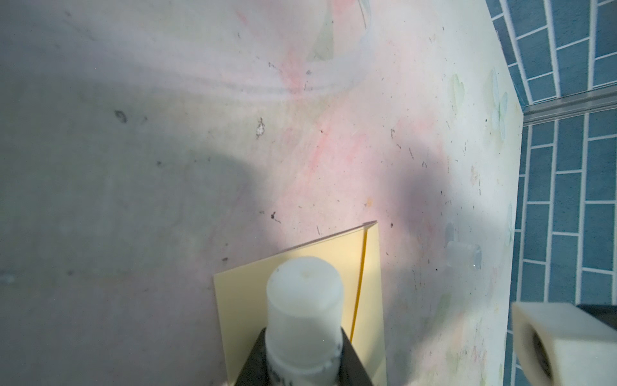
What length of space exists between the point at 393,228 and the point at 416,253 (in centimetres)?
4.4

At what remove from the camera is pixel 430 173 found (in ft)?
0.665

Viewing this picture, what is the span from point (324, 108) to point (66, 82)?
99 millimetres

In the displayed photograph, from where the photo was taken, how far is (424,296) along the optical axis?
20.3cm

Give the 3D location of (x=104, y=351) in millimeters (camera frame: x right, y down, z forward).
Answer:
(-60, 40, 66)

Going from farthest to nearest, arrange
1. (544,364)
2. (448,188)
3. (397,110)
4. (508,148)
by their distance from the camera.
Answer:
1. (508,148)
2. (448,188)
3. (397,110)
4. (544,364)

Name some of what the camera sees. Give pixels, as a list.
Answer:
- small clear cap (463,256)
- white glue stick (304,301)

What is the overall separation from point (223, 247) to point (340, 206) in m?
0.070

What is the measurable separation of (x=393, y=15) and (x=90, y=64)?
18.5 centimetres

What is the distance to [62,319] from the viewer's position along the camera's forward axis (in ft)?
0.198

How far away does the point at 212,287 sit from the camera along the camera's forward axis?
0.085 m

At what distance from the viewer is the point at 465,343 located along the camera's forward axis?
28.1 cm

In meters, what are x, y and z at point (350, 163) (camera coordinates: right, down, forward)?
(0.031, -0.027, 0.133)

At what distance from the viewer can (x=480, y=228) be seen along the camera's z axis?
0.307 meters

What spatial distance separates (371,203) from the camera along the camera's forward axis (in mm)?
147

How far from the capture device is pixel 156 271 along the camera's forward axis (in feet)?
0.242

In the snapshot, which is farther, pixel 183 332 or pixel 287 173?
pixel 287 173

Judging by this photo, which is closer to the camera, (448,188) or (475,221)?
(448,188)
